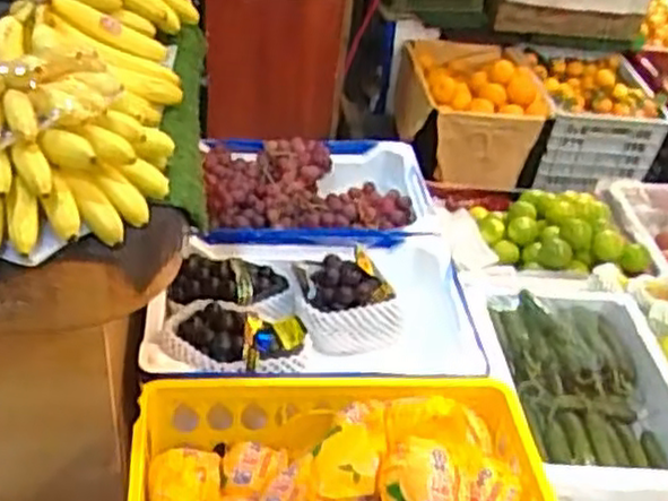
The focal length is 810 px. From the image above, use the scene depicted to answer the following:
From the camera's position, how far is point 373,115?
2845 millimetres

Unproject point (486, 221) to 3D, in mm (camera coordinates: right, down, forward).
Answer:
(345, -66, 1891)

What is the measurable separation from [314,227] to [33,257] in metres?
0.809

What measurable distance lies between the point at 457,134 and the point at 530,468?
136.3 centimetres

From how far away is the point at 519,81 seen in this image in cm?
229.6

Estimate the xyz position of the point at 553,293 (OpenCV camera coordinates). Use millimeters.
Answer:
(416, 83, 1587)

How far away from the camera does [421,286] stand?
147.9 cm

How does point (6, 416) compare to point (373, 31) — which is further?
point (373, 31)

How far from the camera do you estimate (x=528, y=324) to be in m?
1.409

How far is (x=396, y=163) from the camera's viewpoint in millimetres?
1865

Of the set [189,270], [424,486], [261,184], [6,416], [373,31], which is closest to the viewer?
[424,486]

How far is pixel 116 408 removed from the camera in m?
1.146

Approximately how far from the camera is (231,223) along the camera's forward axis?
1594 millimetres

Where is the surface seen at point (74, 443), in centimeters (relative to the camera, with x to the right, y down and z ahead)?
(-37.7, 28.1, 114.8)

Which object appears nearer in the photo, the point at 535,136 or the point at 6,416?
the point at 6,416

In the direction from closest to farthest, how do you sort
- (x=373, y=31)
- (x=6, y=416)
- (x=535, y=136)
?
(x=6, y=416), (x=535, y=136), (x=373, y=31)

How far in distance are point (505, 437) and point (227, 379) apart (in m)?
0.405

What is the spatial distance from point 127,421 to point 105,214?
0.438m

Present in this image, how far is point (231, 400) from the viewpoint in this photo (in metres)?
1.201

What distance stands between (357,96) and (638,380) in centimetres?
168.1

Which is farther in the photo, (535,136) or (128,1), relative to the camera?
(535,136)

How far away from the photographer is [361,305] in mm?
1424

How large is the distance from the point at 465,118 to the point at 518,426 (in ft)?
4.216
